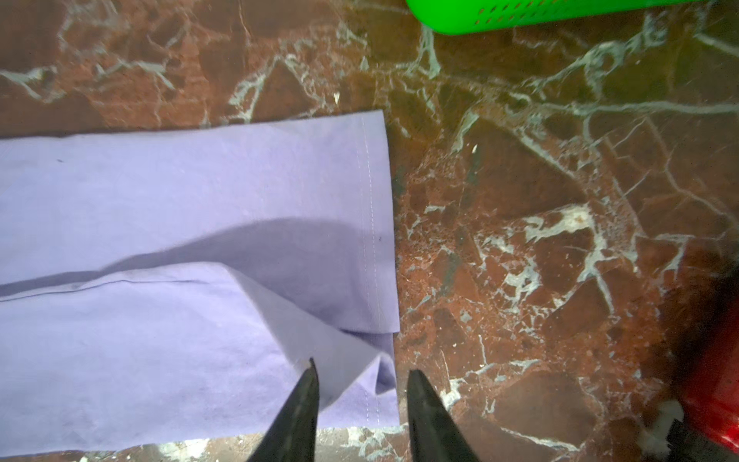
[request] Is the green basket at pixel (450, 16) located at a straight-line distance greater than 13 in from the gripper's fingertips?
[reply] no
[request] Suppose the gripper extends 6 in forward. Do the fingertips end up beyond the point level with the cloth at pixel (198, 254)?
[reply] yes
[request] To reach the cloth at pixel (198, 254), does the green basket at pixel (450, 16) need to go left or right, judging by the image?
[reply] left
